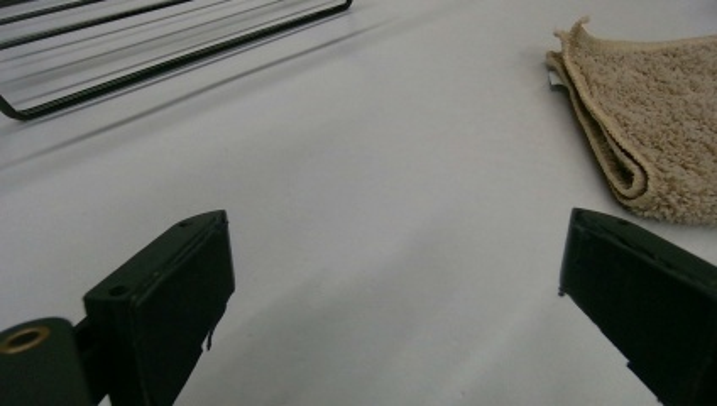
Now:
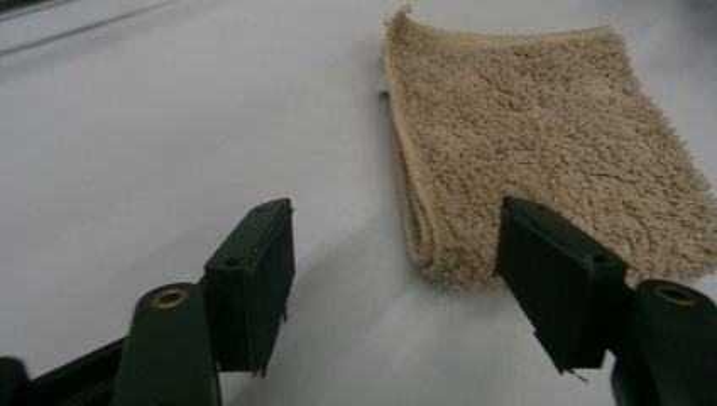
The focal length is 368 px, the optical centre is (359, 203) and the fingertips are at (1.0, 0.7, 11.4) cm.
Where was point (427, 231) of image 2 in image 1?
[637, 168]
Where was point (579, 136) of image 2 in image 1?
out of view
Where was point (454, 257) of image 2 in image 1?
[666, 185]
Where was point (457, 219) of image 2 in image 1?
[657, 162]
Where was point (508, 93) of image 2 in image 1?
[664, 83]
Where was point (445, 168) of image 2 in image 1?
[638, 129]
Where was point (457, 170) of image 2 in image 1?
[646, 131]
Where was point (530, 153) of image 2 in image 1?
[700, 121]
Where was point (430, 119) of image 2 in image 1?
[608, 99]
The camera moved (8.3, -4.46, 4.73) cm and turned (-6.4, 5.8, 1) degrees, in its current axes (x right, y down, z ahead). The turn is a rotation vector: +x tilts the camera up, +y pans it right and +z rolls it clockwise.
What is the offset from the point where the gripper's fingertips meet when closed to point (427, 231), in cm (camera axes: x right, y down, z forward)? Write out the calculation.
In image 1: (637, 168)
Lens distortion: small
Without the rotation = (637, 168) rotated by (6.4, -5.8, -1) degrees = (586, 125)
Parallax in x = 586 - 427 = 159 px
Pixels from centre = 586 - 359 = 227 px
Depth = (focal length * move right - pixels from centre * move ahead) / parallax = (368 * 8.3 - 227 * 4.73) / 159 = (3054.4 - 1073.71) / 159 = 1980.69 / 159 = 12.5 cm
Right of the camera = (x - centre x) * depth / focal length = (427 - 359) * 12.5 / 368 = 2.3 cm
Down from the camera = (y - centre y) * depth / focal length = (231 - 203) * 12.5 / 368 = 1.0 cm
Offset = (right, down, depth) - fingertips = (2.3, 1.0, 12.5) - (1.0, 0.7, 11.4) = (1.3, 0.3, 1.1) cm
Between the fingers? maybe
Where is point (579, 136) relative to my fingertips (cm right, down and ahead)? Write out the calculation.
In image 1: out of view, so can't triangulate
Depth: about 15.6 cm
Right of the camera = (x - centre x) * depth / focal length = (579 - 359) * 15.6 / 368 = 9.3 cm
Down from the camera = (y - centre y) * depth / focal length = (136 - 203) * 15.6 / 368 = -2.8 cm
Offset = (right, down, depth) - fingertips = (9.3, -2.8, 15.6) - (1.0, 0.7, 11.4) = (8.3, -3.5, 4.2) cm
Between the fingers? no
